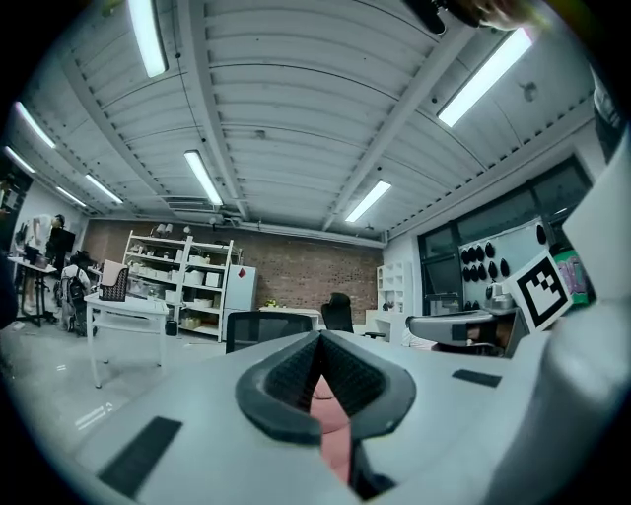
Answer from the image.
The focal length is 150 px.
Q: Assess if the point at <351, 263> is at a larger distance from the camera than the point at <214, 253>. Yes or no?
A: yes
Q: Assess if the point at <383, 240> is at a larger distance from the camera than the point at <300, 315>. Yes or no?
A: yes
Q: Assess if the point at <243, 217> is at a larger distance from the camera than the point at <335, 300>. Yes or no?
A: yes
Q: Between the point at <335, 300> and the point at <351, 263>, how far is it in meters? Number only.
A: 2.31
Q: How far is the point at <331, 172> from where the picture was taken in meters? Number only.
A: 2.06
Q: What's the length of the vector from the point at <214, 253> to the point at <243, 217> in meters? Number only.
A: 1.07
